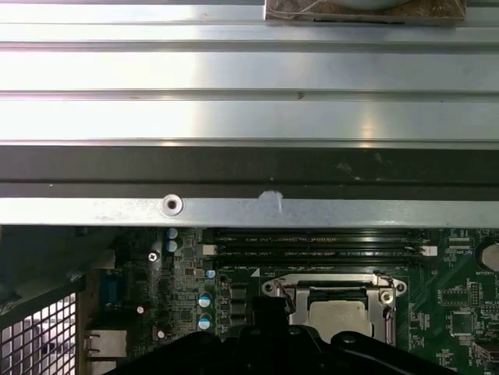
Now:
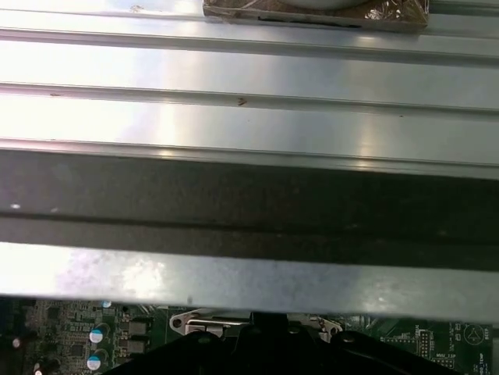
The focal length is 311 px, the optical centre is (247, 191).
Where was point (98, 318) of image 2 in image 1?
[201, 287]
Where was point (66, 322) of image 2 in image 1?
[174, 292]
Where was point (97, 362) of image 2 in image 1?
[207, 323]
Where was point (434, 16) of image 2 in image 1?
[472, 10]
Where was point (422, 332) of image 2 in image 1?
[472, 284]
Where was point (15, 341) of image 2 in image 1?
[139, 308]
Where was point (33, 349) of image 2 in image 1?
[149, 316]
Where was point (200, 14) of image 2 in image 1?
[262, 18]
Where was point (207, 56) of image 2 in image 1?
[270, 56]
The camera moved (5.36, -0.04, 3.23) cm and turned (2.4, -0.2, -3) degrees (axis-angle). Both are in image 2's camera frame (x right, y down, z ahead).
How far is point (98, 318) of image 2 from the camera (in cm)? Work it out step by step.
Same point in image 1: (201, 287)
Lens distortion: small
With the camera's turn undone = (201, 287) rotated by (-2.4, 0.2, 3) degrees = (196, 299)
Shift in x = 196 - 98 = 98 px
Pixels from centre = 196 - 247 = -51 px
Depth = (focal length × move right - pixels from centre × move ahead) / shift = (311 × 5.36 - (-51) × 3.23) / 98 = (1666.96 - (-164.73)) / 98 = 1831.69 / 98 = 18.7 cm
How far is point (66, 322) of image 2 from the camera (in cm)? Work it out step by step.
Same point in image 1: (174, 292)
Lens distortion: small
With the camera's turn undone = (174, 292) rotated by (-2.4, 0.2, 3) degrees = (169, 302)
Shift in x = 169 - 66 = 103 px
Pixels from centre = 169 - 247 = -78 px
Depth = (focal length × move right - pixels from centre × move ahead) / shift = (311 × 5.36 - (-78) × 3.23) / 103 = (1666.96 - (-251.94)) / 103 = 1918.9 / 103 = 18.6 cm
